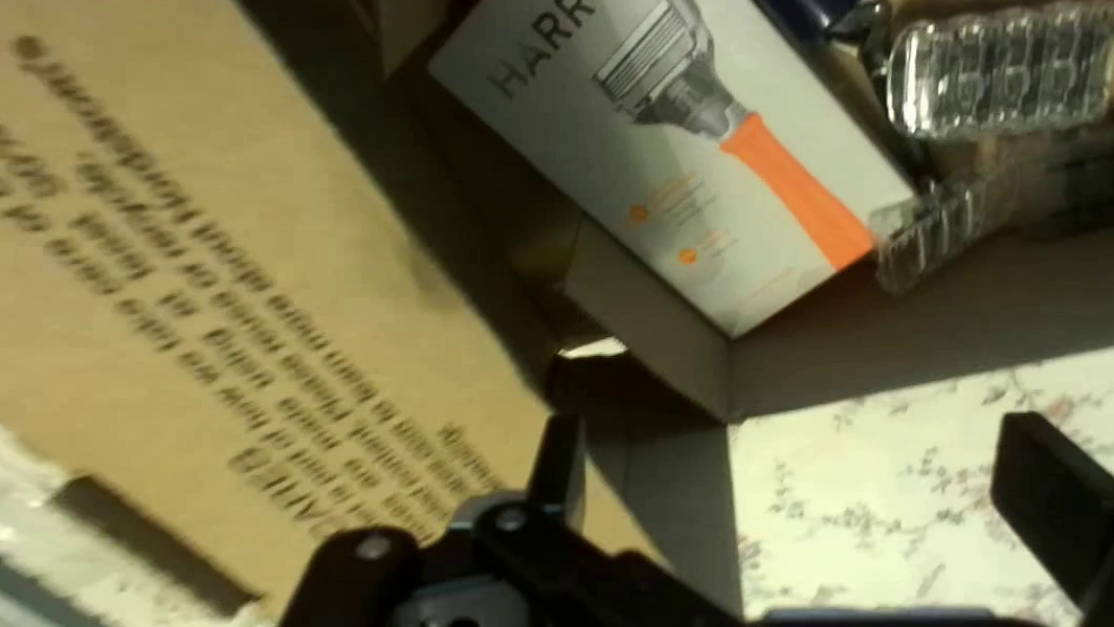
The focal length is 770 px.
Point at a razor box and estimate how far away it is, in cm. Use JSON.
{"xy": [647, 172], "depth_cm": 33.3}
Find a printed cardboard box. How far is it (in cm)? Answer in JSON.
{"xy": [216, 307], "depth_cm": 14.8}
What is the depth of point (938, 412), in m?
0.45
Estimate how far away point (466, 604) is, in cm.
11.1
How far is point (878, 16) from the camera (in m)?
0.31
